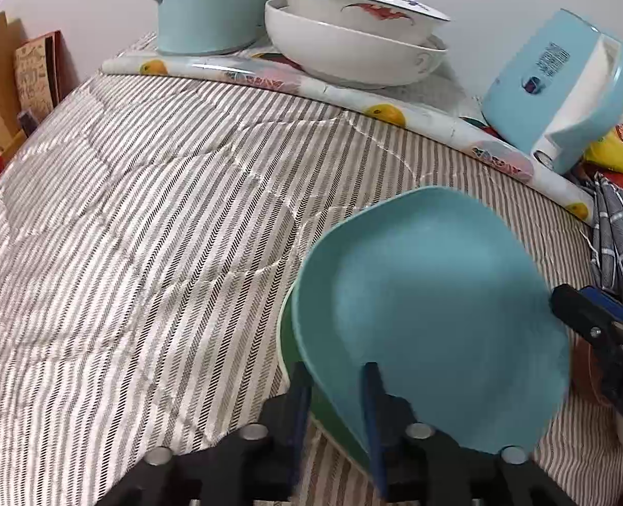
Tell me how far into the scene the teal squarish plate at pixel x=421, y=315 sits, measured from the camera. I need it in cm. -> about 14.7 cm
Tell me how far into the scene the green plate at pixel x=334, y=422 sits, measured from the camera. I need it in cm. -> about 10.5 cm
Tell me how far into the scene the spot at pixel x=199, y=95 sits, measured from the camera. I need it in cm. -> about 26.4 cm
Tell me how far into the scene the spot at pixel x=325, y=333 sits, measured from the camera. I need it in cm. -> about 12.7 cm
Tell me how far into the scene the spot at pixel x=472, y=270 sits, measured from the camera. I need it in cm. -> about 15.8 cm
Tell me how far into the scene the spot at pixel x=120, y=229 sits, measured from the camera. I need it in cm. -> about 18.4 cm
